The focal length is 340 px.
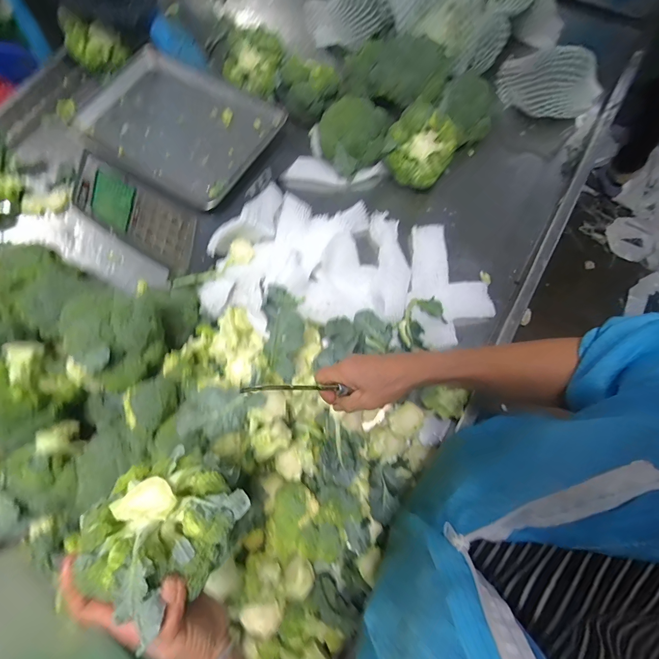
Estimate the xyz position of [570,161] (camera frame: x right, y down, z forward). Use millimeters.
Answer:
(521, -363, 735)

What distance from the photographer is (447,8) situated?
571mm

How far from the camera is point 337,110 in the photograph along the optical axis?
2.001ft

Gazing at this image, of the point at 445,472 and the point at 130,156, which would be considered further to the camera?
the point at 130,156

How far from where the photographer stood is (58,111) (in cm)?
70.9

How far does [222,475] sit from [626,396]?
1.122 feet

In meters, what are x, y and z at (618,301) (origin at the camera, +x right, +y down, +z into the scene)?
(1.214, -0.119, 1.431)

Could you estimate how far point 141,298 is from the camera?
46.1 centimetres

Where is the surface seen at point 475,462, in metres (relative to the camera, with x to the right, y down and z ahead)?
(0.146, 0.133, 0.341)

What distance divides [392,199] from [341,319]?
0.31m

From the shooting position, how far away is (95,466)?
0.42 m

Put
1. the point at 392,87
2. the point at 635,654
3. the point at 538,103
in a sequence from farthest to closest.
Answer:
the point at 538,103 > the point at 392,87 > the point at 635,654

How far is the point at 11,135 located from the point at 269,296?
67.0 centimetres

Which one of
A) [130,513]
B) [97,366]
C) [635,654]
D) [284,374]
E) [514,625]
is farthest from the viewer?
[284,374]

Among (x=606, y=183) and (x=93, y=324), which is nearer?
(x=93, y=324)

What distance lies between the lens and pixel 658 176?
1.53 meters

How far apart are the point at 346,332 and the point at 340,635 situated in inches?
16.14

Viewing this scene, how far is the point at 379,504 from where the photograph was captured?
1.428 ft

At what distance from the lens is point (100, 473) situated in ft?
1.36

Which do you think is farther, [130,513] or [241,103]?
[241,103]

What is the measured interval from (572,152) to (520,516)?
0.81m

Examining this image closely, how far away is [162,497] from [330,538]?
281 mm

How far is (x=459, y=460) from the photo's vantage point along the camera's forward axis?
385 mm
